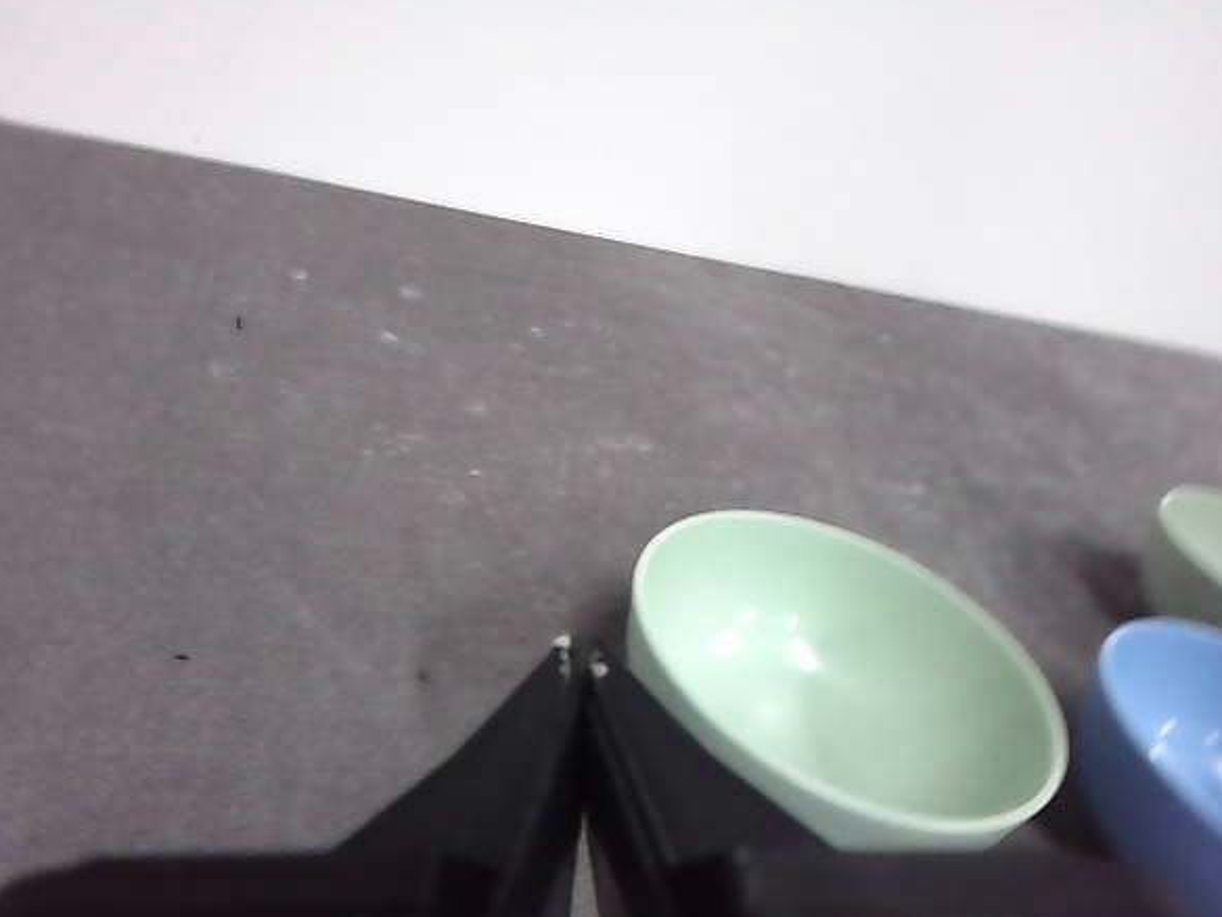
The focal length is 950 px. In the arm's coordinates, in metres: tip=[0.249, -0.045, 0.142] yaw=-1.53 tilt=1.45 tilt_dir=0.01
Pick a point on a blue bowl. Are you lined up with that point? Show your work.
Blue bowl: pixel (1158, 708)
Spot straight below the gripper: below the picture
Offset right in the picture ~ 0.263 m
Offset up in the picture ~ 0.183 m
Picture right, in the arm's axes = (cos(yaw), sin(yaw)) = (cos(-1.53), sin(-1.53)) = (0.041, -0.999)
Picture up, in the arm's axes = (-sin(yaw), cos(yaw)) = (0.999, 0.041)
Move = offset right * picture right + offset up * picture up = 0.263 * (0.041, -0.999) + 0.183 * (0.999, 0.041) = (0.194, -0.255) m
Goal = tip + move = (0.249, -0.045) + (0.194, -0.255) = (0.443, -0.300) m
Distance to move = sqrt(0.194**2 + (-0.255)**2) = 0.320 m
Lined up (within 0.02 m)? 0.320 >= 0.02, so no
